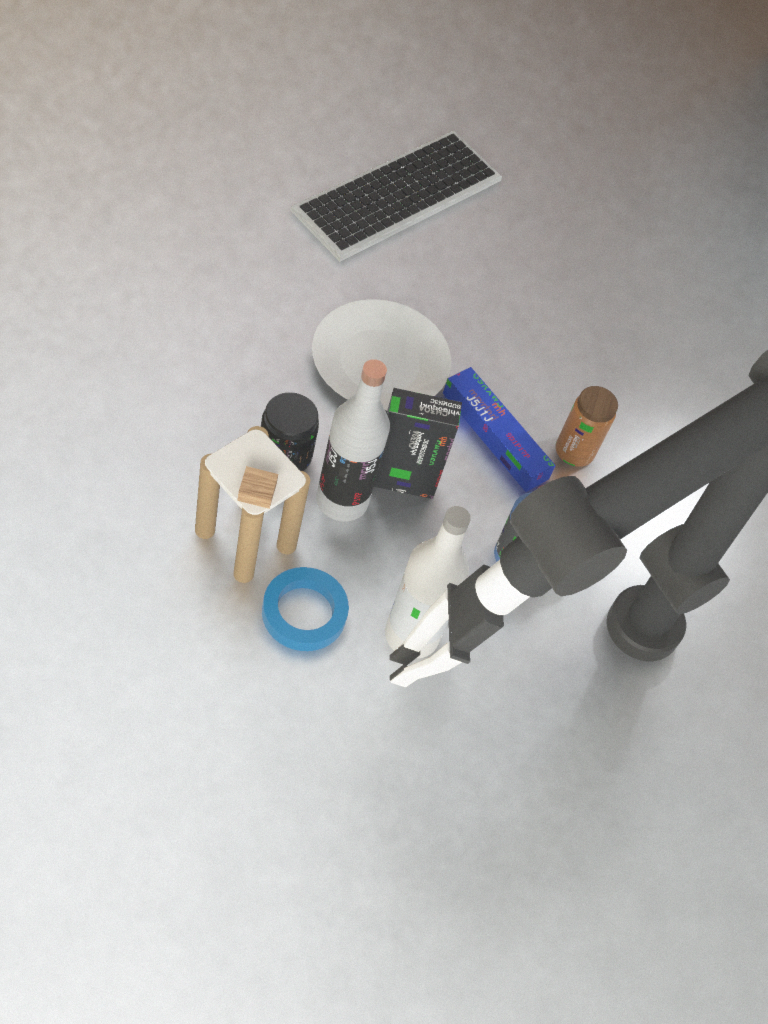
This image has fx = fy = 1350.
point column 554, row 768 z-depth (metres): 1.76
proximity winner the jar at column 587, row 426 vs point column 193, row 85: jar at column 587, row 426
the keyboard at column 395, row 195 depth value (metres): 2.24
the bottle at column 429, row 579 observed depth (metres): 1.65
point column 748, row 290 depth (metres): 2.28
